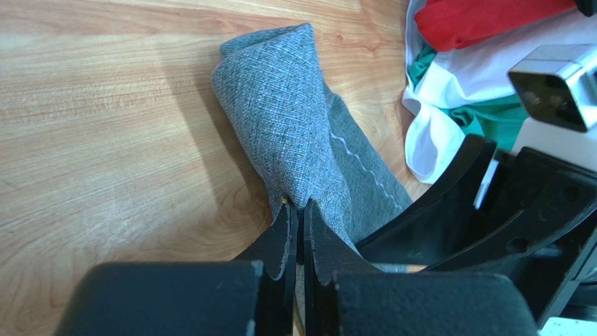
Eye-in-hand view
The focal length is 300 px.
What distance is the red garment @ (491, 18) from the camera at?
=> 33.4 centimeters
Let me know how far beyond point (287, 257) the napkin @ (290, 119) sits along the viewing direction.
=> 6.0 centimeters
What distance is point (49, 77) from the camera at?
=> 10.6 centimeters
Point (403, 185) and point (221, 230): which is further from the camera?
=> point (403, 185)
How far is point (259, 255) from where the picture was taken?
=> 8.2 centimeters
